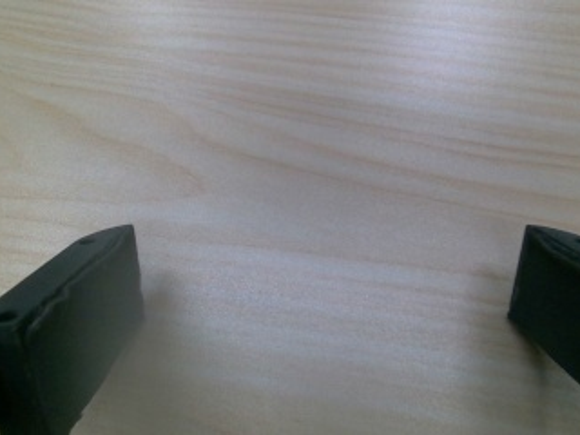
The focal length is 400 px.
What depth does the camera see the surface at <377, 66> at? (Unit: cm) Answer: 13.4 cm
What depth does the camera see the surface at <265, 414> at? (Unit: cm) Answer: 8.6 cm
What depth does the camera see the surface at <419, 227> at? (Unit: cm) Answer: 10.7 cm
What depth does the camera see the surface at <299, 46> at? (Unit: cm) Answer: 13.9 cm
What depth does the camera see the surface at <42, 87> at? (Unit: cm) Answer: 12.9 cm
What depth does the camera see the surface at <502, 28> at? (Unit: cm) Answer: 14.4 cm
